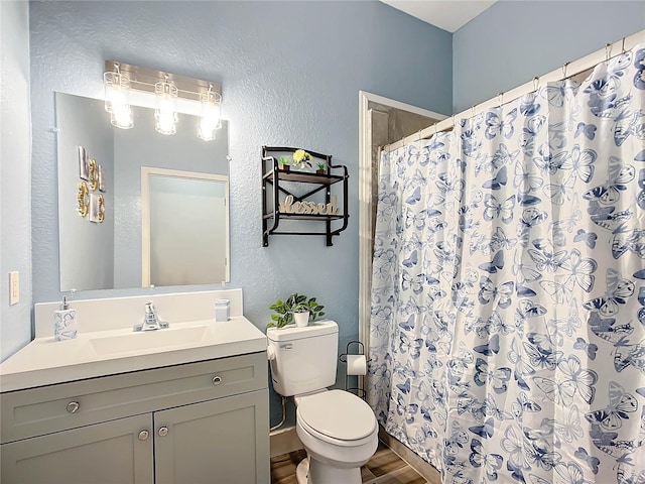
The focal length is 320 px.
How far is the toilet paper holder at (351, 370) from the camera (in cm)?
220.3
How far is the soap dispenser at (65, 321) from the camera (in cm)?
140.6
